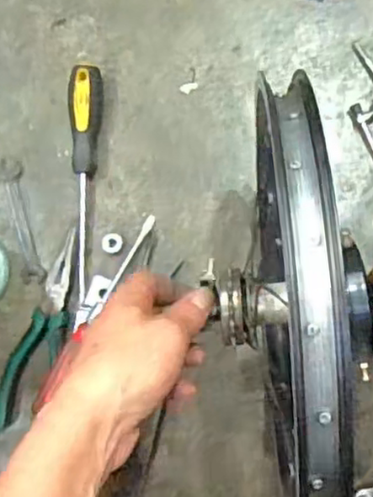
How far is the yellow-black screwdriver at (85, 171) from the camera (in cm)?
61.1
